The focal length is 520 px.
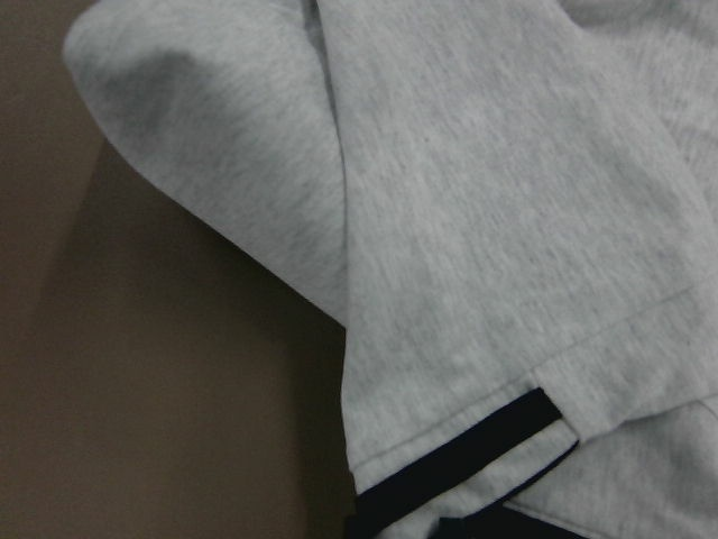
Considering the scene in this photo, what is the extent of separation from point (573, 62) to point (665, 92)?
46mm

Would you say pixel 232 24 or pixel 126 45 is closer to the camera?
pixel 126 45

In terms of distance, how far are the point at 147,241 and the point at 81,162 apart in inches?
1.76

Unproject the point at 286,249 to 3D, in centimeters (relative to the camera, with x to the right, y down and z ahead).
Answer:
(-2.3, -0.6, 16.3)

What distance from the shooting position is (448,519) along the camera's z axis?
15.5 centimetres

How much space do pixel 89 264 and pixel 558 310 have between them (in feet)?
0.569

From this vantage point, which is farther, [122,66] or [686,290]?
[686,290]

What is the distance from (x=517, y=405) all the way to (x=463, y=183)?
72 millimetres

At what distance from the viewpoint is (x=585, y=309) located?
0.164 m

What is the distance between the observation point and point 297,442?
0.189m

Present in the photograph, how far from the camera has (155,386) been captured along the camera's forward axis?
0.193 metres

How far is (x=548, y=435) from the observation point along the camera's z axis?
156mm

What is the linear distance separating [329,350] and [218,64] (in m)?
0.105

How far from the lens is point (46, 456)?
0.189m

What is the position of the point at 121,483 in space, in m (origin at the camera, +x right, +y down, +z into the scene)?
(-0.086, 0.078, 0.187)

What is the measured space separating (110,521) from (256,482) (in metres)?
0.054

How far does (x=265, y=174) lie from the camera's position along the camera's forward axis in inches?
5.95

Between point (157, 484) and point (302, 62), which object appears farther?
point (157, 484)

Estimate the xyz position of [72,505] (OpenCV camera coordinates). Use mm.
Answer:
(-104, 86, 186)

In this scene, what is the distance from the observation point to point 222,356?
0.195 metres

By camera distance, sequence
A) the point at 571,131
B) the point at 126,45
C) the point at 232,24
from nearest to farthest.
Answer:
1. the point at 126,45
2. the point at 232,24
3. the point at 571,131

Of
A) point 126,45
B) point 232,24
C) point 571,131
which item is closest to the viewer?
point 126,45

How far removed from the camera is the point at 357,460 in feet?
0.502
